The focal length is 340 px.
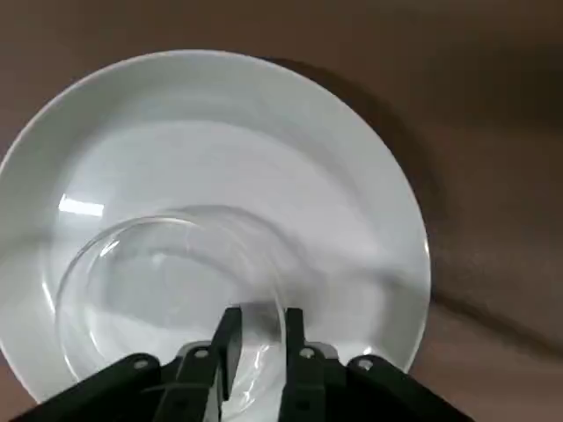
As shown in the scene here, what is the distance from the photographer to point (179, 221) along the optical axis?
153 mm

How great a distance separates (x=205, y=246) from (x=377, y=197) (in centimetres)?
7.8

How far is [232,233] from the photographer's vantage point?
15.3 centimetres

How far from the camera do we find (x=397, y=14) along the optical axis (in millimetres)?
136

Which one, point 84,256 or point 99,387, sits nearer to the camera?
point 99,387

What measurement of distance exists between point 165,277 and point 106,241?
1.25 inches

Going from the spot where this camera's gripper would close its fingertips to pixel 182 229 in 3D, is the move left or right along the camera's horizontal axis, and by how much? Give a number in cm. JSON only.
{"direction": "left", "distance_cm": 3.7}

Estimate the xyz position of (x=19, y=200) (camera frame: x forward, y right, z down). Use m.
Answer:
(0.142, -0.110, -0.006)

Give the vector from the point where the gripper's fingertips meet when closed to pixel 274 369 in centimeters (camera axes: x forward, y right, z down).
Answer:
(0.7, 0.4, 2.3)

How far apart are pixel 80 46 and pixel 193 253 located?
3.98 inches

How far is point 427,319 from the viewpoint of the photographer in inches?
6.19

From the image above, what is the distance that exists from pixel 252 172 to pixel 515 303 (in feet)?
0.435

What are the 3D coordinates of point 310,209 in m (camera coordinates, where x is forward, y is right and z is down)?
(0.147, 0.012, -0.003)

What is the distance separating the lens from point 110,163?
148 millimetres

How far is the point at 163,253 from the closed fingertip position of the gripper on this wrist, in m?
0.057

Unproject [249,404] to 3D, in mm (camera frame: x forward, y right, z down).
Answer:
(165, -16, 92)

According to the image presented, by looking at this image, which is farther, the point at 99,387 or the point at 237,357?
the point at 237,357

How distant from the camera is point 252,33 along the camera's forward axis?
0.459 feet

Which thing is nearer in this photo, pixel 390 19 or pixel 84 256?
pixel 390 19

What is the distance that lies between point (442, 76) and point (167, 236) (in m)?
0.136

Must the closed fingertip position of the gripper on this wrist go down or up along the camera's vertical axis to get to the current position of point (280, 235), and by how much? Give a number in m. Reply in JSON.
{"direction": "up", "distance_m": 0.042}

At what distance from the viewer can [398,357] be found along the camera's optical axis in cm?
14.2

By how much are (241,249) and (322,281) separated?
0.129ft

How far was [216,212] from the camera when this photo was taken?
15.1cm

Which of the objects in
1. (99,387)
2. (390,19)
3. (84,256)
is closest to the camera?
(99,387)

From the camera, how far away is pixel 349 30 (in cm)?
13.8

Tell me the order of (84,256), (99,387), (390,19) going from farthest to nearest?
1. (84,256)
2. (390,19)
3. (99,387)
